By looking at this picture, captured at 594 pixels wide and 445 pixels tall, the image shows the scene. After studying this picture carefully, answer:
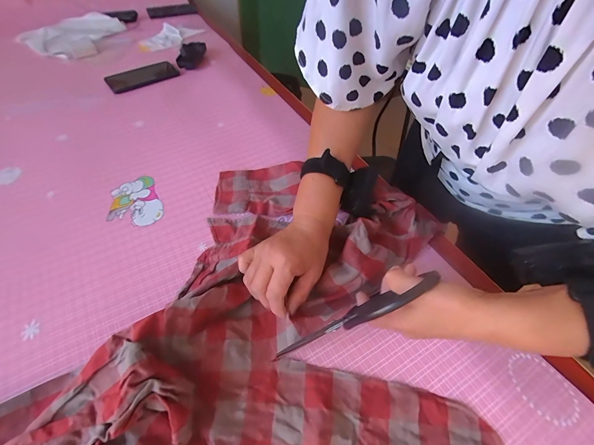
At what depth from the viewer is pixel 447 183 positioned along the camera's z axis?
1.534ft

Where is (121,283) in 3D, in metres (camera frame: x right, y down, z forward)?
(-0.232, 0.081, 0.378)

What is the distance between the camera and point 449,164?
1.380 ft

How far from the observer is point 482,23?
0.653 ft

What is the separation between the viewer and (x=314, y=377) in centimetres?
32.2

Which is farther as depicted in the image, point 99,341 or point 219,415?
point 99,341

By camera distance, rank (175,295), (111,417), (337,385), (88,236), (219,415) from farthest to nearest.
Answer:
(88,236) > (175,295) > (337,385) > (219,415) > (111,417)

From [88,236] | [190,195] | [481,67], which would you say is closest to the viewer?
[481,67]

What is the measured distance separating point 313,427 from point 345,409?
41 mm

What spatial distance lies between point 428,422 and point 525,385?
0.124 meters

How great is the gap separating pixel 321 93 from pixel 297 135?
0.821 m

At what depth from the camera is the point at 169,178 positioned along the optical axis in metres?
0.668

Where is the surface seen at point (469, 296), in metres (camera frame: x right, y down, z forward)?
(0.152, 0.065, 0.252)

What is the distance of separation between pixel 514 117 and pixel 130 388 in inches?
15.58

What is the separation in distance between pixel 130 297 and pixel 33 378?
0.116 m

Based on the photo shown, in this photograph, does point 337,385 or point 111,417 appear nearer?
point 111,417

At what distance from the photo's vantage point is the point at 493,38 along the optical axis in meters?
0.204

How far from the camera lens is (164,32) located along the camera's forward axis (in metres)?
0.923

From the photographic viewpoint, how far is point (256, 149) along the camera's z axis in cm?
101.6

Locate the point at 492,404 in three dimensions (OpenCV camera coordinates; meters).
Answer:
(0.213, 0.199, 0.312)

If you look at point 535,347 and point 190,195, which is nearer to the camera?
point 535,347

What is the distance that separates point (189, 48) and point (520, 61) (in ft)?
2.788

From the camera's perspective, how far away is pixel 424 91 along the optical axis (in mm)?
283
